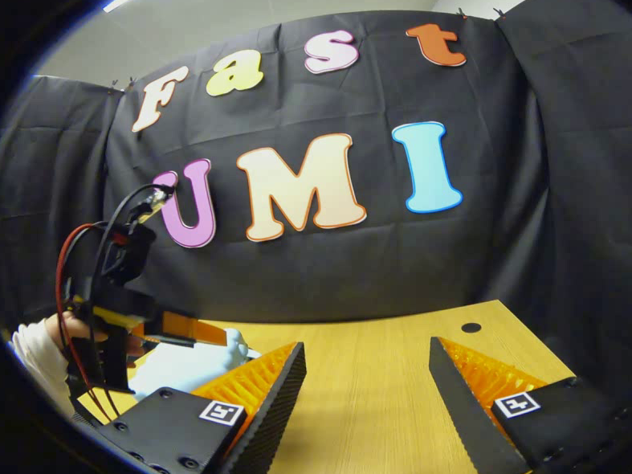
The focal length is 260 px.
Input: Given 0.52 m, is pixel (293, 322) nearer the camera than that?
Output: no
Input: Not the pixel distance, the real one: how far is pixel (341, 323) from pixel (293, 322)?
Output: 0.163 m or so.
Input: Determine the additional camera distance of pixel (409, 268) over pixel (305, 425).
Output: Pixel (409, 268) is 0.331 m farther back.
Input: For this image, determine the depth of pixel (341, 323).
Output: It's roughly 0.748 m from the lens.
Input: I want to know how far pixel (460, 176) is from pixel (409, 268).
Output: 0.341 m
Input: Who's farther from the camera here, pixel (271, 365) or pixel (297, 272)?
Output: Pixel (297, 272) is farther.
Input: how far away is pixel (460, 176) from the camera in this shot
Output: That's 0.626 m.
